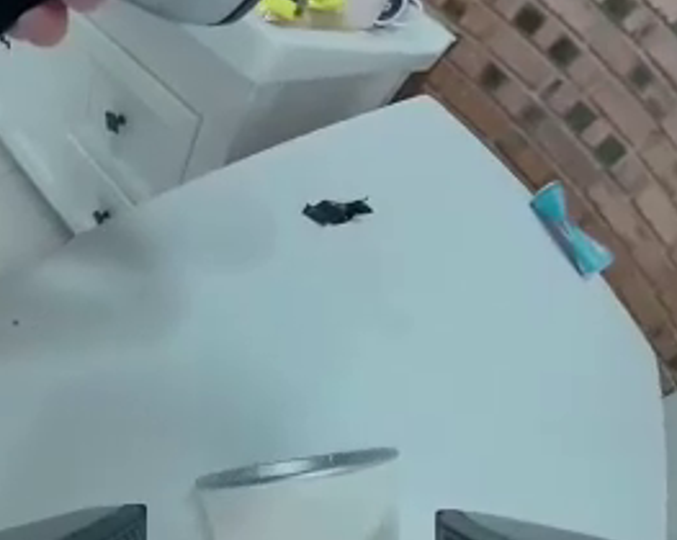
- Compare the depth of point [423, 397] and point [307, 176]. Which is farther?
- point [307, 176]
- Does point [438, 21] appear closer to the camera than point [122, 423] in this picture? Write 1 for yes and 0 for no.
- 0
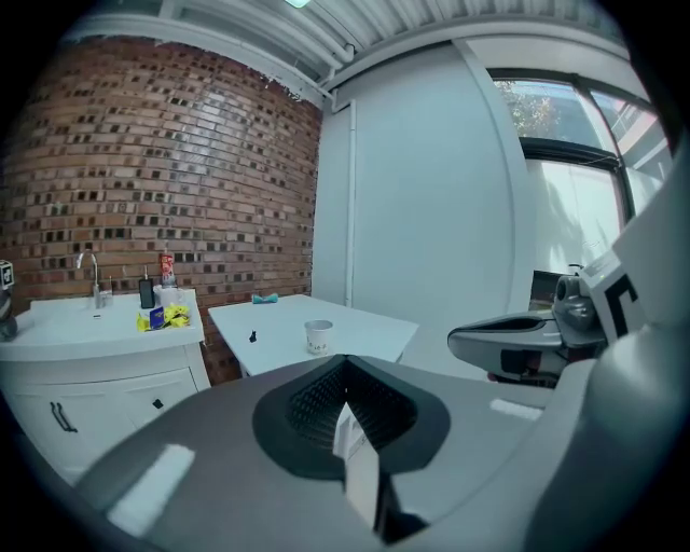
- Compare the depth of point [239, 297] and point [396, 329]. Which is farther?
- point [239, 297]
- Does the cup at [319, 336] appear closer to the camera than point [211, 181] in this picture? Write 1 for yes and 0 for no.
- 1
